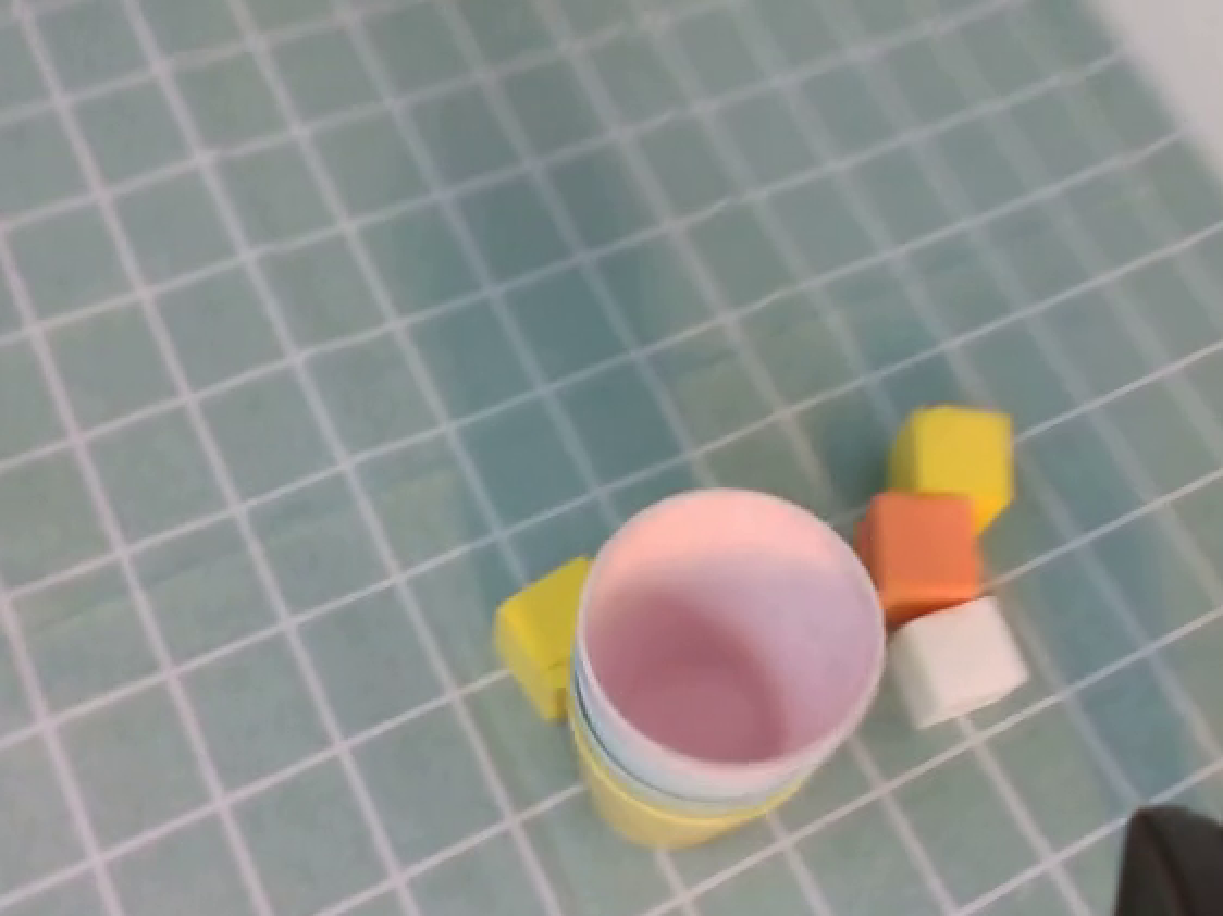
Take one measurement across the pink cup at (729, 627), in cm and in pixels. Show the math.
True size ≈ 8.1 cm
Endpoints: (729, 490), (729, 801)
Size in pixels = 801 − 490 = 311 px
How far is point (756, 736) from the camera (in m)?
0.400
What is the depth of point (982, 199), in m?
0.599
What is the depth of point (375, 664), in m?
0.453
